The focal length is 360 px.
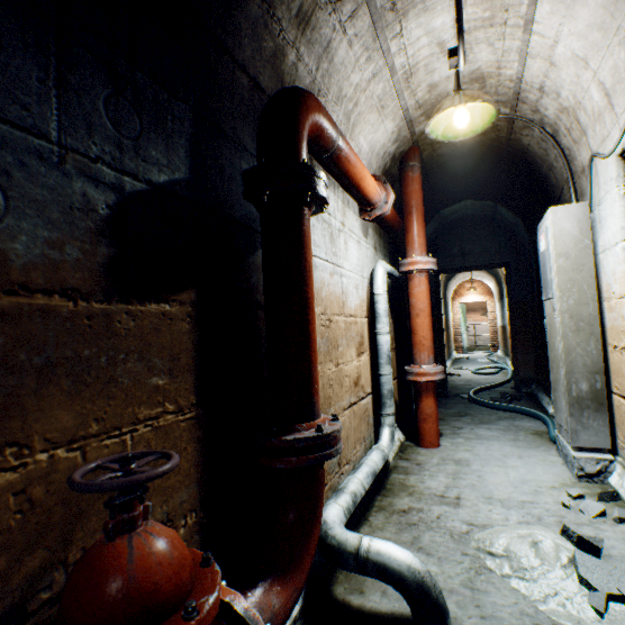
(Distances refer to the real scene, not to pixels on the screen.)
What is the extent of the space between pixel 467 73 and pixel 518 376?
15.9 feet

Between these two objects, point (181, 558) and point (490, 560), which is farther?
point (490, 560)

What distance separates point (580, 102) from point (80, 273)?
3.06 meters

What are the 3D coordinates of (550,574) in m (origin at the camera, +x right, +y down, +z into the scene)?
(1.04, 1.14, 1.50)

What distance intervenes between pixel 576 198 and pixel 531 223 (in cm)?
213

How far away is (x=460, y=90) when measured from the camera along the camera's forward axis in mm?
2459

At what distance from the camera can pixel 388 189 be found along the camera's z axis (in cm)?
291

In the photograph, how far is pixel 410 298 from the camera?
3481mm

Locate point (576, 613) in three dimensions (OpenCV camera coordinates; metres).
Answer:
(1.02, 1.16, 1.33)

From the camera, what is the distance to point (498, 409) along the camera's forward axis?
4629 mm

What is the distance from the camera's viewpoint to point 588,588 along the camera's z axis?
1393 millimetres

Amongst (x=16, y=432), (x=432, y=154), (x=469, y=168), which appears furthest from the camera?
(x=469, y=168)

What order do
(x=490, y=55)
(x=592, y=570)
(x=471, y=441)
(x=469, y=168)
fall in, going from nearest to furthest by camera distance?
(x=592, y=570) < (x=490, y=55) < (x=471, y=441) < (x=469, y=168)

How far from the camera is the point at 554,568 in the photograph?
152 cm

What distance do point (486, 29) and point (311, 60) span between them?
1274 millimetres

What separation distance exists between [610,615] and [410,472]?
5.14 feet

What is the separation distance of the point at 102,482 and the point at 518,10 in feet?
9.91

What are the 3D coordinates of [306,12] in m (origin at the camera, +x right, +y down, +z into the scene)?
(-0.02, -1.47, 1.79)

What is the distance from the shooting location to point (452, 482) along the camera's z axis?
8.46 feet

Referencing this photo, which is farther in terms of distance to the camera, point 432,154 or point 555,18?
point 432,154

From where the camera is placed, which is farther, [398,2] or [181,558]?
[398,2]

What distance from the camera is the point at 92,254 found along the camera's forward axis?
0.89 meters

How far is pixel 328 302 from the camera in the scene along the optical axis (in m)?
2.26
